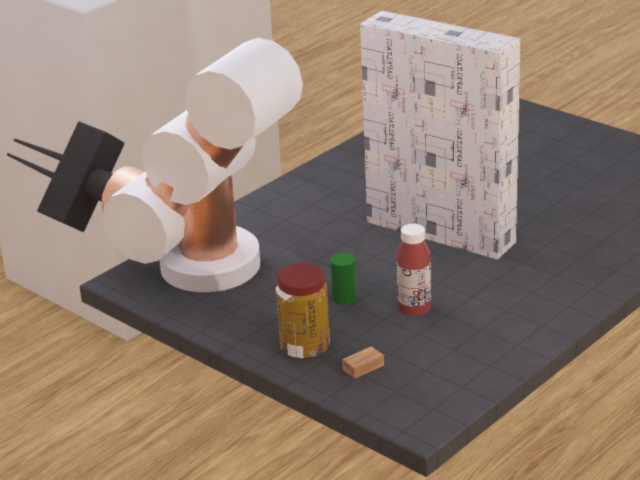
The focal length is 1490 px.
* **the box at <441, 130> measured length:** 1 ft
